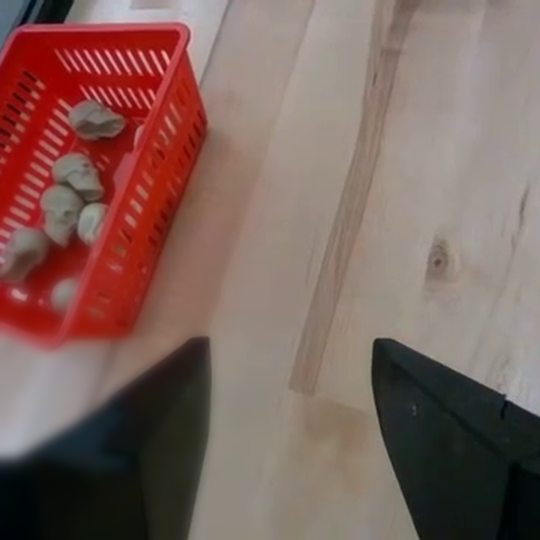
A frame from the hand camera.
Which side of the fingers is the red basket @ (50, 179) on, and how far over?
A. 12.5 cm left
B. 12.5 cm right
A
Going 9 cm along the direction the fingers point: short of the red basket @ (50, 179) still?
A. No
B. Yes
B
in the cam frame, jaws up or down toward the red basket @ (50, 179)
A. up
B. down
A
